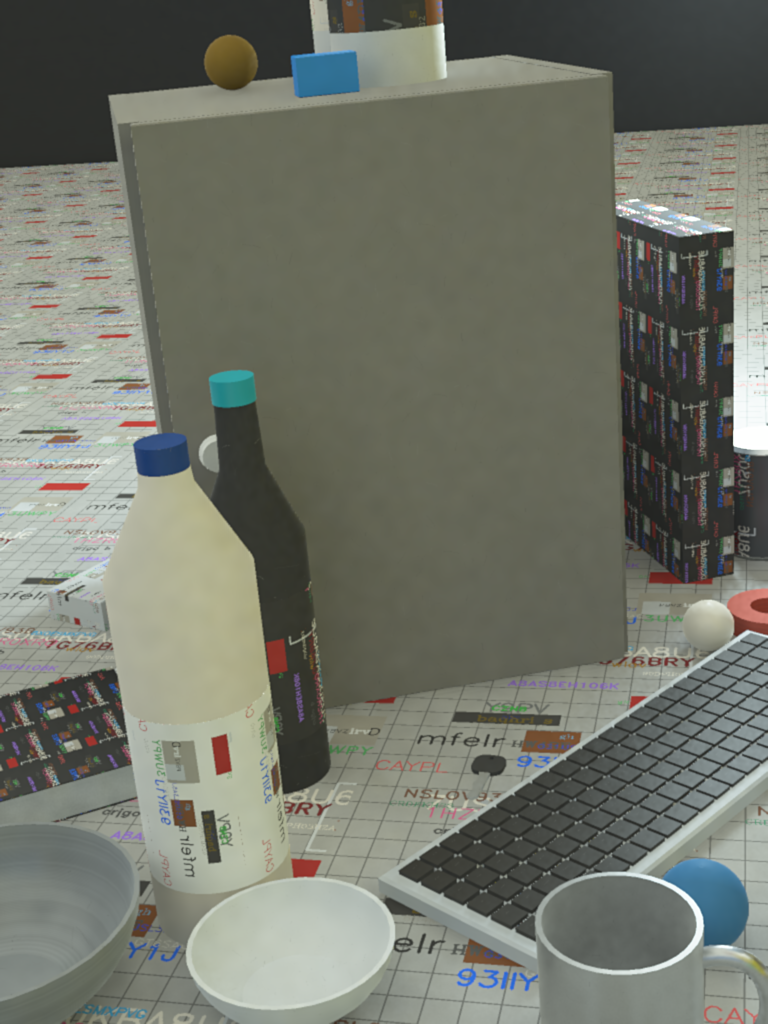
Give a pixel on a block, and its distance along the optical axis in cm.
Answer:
[325,73], 107.4 cm

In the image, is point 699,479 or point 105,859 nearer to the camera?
point 105,859

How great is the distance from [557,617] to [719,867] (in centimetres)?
36.0

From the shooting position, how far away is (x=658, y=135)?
4.293 metres

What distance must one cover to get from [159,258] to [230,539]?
0.274 metres

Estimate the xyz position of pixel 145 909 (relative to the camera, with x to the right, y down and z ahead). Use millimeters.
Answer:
(-152, 254, 938)

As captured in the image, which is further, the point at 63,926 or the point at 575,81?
the point at 575,81

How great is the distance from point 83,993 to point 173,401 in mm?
427

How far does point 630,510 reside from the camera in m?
1.429

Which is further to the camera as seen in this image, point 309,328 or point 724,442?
point 724,442

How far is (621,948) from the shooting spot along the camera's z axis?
0.783 meters

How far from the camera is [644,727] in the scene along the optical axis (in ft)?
3.498

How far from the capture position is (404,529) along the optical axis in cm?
112.6

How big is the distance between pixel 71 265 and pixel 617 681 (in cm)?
221.5

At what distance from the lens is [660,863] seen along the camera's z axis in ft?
3.012

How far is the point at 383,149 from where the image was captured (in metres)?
1.027

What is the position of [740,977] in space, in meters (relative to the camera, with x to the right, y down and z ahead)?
(0.201, 0.263, 0.830)

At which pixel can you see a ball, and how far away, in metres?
[708, 625], 1.184 metres

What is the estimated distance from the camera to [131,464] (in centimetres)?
180.0
